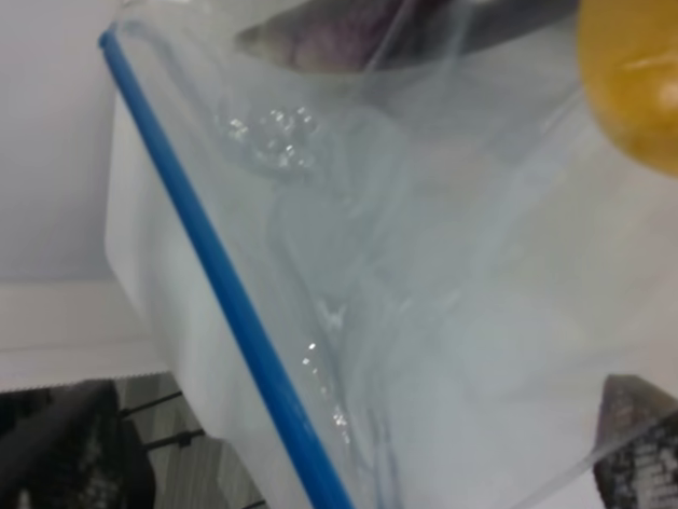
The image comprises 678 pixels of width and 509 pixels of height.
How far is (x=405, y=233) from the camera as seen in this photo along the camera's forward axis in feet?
1.00

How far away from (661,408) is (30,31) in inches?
29.97

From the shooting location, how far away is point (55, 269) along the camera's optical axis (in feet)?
2.89

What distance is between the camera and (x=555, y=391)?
25.0 cm

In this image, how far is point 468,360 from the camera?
0.28m

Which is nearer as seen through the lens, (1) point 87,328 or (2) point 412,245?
(2) point 412,245

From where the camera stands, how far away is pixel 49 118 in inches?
30.23

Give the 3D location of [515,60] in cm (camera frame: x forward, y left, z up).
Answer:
(27.0, -7.2, 7.9)

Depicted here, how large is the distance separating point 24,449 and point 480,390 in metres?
0.21

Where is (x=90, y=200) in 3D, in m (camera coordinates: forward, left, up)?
(0.844, 0.317, 0.069)

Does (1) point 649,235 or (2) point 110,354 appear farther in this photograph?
(2) point 110,354

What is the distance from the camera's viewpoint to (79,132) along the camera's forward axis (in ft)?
2.60

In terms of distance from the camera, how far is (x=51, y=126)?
774 millimetres

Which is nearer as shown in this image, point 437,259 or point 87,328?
point 437,259

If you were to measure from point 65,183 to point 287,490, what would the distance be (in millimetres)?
545

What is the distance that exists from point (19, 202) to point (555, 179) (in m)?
0.73

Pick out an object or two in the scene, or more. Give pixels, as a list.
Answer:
- strip [220,285]

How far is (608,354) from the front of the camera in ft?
0.78
